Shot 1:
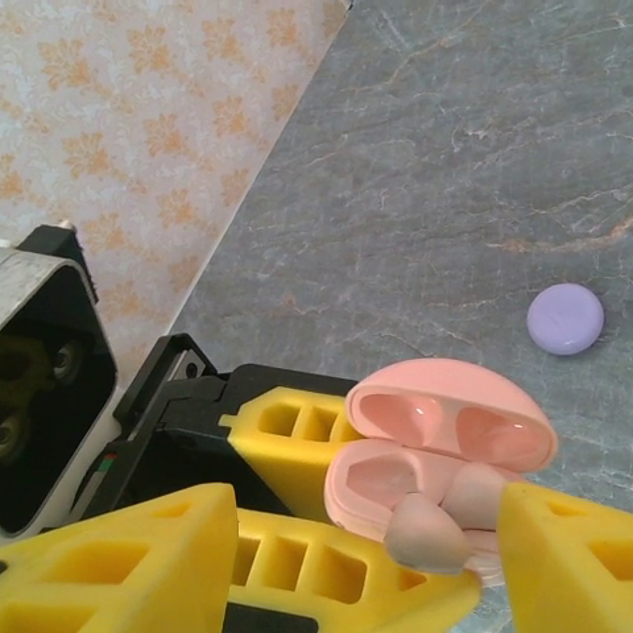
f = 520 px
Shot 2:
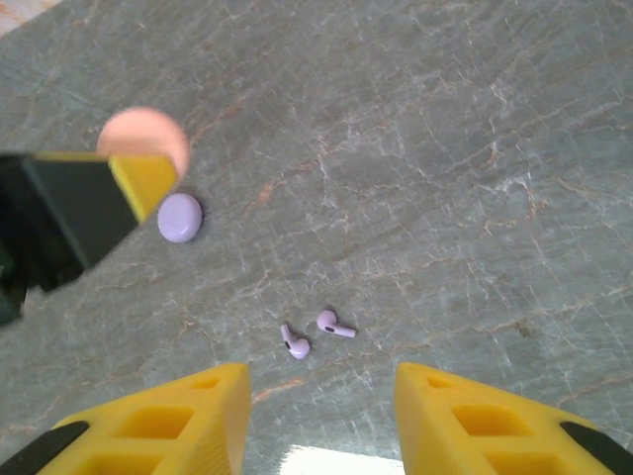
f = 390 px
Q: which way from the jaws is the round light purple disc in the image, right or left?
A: left
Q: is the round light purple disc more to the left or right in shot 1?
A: right
